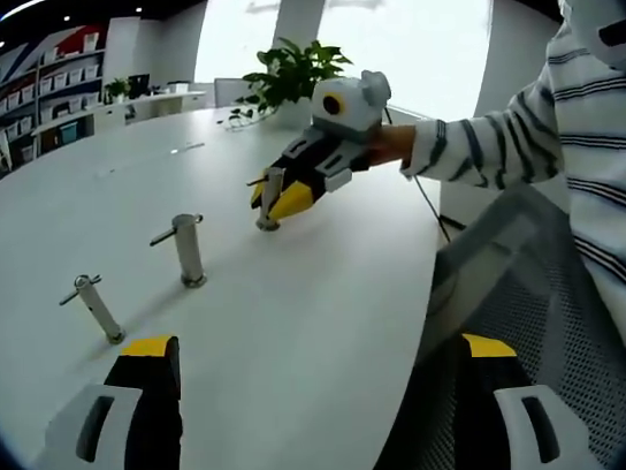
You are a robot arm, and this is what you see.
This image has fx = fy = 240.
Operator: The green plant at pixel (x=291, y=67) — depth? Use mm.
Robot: I'd estimate 734 millimeters.
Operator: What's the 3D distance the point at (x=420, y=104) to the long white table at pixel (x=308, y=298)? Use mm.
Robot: About 2420 millimeters apart.
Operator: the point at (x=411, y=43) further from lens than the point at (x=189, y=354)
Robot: yes
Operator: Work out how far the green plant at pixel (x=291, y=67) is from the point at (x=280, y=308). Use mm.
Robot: I'd say 859 millimeters.
